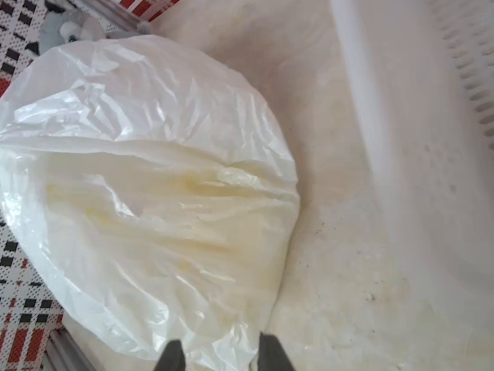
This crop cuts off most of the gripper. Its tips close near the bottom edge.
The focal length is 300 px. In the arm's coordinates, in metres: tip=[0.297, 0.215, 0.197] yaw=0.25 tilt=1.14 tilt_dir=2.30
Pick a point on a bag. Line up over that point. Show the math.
Bag: pixel (163, 277)
Spot straight below the gripper: (408, 361)
Offset right in the image ≈ -0.114 m
Offset up in the image ≈ 0.051 m
Image right, in the arm's axes = (cos(yaw), sin(yaw)) = (cos(0.25), sin(0.25)) = (0.969, 0.247)
Image up, in the arm's axes = (-sin(yaw), cos(yaw)) = (-0.247, 0.969)
Move = offset right × image right + offset up × image up = -0.114 × (0.969, 0.247) + 0.051 × (-0.247, 0.969) = (-0.123, 0.021) m
Target = tip + move = (0.297, 0.215) + (-0.123, 0.021) = (0.174, 0.236) m
Distance to move = √((-0.123)² + 0.021²) = 0.125 m
Already lined up (within 0.02 m)? 0.125 ≥ 0.02, so no
